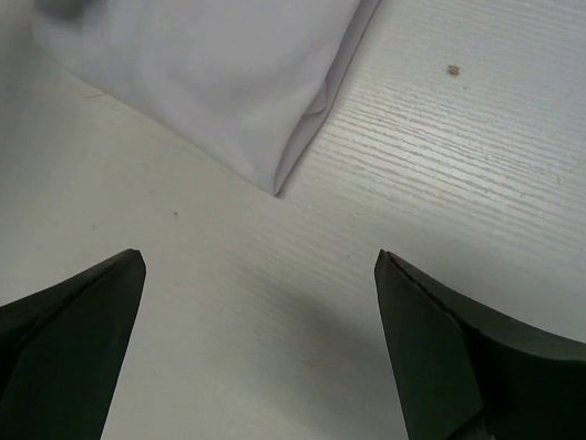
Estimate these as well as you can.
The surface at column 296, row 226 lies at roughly 10.2 inches from the camera.
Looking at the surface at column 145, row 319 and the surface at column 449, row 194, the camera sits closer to the surface at column 449, row 194.
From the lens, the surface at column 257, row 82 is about 9.1 inches away.
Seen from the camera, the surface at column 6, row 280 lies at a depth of 13.3 inches.
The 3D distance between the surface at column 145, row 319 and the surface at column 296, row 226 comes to 5.0 inches.
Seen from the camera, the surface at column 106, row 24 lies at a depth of 10.9 inches.
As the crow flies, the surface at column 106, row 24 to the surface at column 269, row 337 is 8.9 inches.
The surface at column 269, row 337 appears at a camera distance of 10.4 inches.
